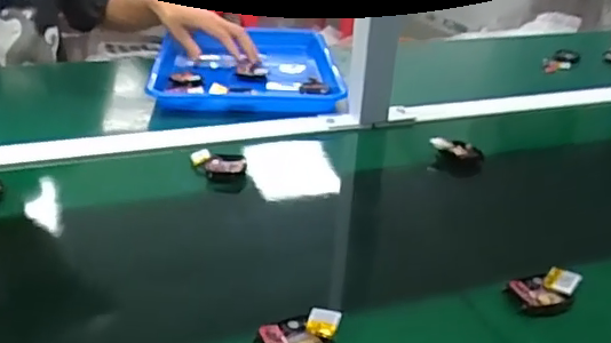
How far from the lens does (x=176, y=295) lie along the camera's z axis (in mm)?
1012

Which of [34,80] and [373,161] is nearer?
[373,161]

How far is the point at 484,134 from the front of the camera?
1.097m

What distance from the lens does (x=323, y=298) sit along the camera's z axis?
0.949m

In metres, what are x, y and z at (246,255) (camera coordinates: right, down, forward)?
(-0.091, 0.129, 0.991)

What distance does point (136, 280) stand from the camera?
40.07 inches

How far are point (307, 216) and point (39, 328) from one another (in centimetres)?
44.8

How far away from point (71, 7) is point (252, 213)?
0.455 meters

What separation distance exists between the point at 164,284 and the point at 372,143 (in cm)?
43.2

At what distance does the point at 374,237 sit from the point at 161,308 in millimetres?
382

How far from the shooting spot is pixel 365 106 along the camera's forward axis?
766 mm

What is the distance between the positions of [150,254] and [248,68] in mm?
343

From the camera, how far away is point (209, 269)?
100.7 cm

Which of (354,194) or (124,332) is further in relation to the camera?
(124,332)

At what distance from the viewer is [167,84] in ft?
2.746

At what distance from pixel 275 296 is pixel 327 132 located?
0.328 m

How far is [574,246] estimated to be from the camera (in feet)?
2.494

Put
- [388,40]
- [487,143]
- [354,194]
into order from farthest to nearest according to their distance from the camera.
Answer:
[487,143]
[354,194]
[388,40]

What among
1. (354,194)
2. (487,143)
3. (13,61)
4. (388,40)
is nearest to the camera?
(388,40)

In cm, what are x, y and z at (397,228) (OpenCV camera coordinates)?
(12.2, 7.5, 85.1)

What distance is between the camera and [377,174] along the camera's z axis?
0.814 m

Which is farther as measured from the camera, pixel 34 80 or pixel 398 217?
pixel 34 80

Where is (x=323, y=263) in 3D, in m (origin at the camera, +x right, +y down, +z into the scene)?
(0.026, 0.136, 0.949)
